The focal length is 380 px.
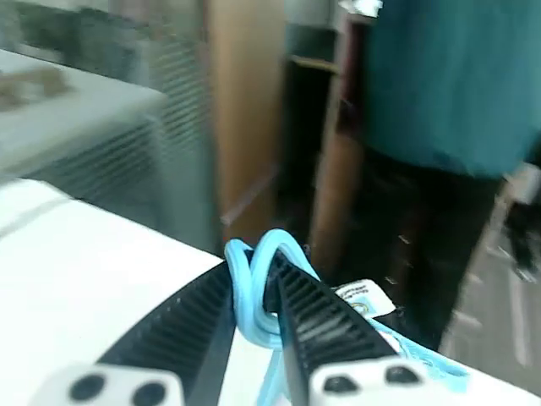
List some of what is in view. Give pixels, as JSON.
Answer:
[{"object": "white label", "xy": [363, 296]}]

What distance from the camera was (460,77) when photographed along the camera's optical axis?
0.80 m

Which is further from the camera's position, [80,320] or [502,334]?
[502,334]

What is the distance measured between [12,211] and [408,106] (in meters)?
0.81

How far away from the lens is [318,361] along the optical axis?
0.276 feet

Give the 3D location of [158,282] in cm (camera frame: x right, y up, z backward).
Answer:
(-16.0, -10.6, -50.9)

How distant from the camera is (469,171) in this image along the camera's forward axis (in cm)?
89.7

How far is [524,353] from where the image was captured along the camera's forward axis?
1471mm

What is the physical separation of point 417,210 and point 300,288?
3.270ft

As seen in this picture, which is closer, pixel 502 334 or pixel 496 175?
pixel 496 175

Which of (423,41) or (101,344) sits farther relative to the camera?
(423,41)

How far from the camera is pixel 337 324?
9.7cm

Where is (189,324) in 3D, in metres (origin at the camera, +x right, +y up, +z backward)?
(-0.023, -0.031, -0.097)

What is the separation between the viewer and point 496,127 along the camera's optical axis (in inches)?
32.67

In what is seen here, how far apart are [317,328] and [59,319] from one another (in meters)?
0.46

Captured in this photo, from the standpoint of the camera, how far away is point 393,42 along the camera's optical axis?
86.3cm

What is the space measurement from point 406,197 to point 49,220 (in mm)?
817

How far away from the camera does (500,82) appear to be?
778 millimetres
